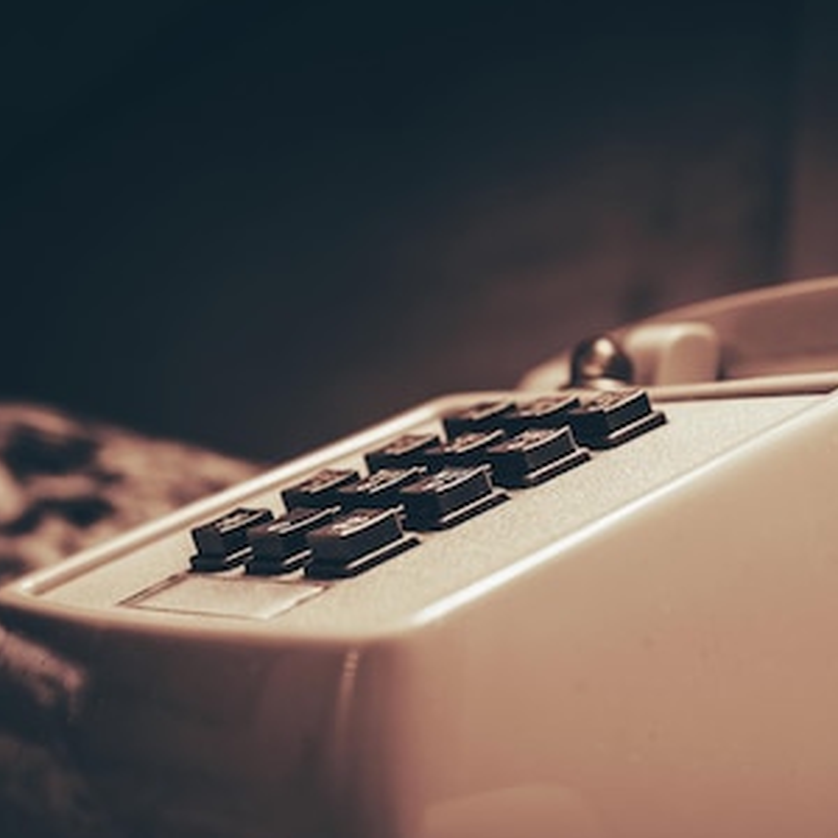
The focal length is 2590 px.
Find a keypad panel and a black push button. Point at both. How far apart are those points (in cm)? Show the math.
Keypad panel: at (423, 484), depth ≈ 36.3 cm
Black push button: at (356, 543), depth ≈ 35.0 cm
Difference across the image ≈ 1.1 cm
Depth difference = 36.3 - 35.0 = 1.3 cm
Distance = √(difference across the image² + depth difference²) = √(1.1² + 1.3²) = 1.7 cm
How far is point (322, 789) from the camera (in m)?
0.32
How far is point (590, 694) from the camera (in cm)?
33.4
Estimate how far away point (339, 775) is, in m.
0.32
